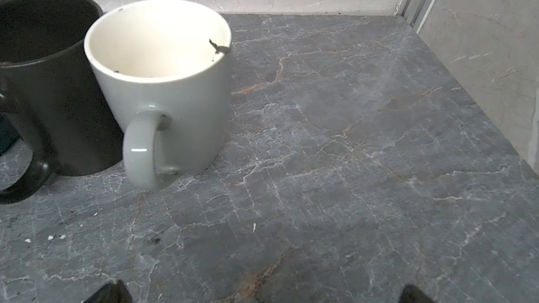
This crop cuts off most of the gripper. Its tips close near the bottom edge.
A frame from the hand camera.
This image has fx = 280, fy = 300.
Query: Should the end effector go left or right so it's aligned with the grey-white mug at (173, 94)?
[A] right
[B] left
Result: [B]
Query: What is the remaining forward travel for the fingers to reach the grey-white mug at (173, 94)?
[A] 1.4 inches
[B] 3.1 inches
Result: [B]
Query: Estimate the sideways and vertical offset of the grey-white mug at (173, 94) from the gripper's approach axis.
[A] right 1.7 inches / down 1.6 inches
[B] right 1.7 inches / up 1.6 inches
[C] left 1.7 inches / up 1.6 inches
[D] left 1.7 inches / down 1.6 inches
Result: [C]
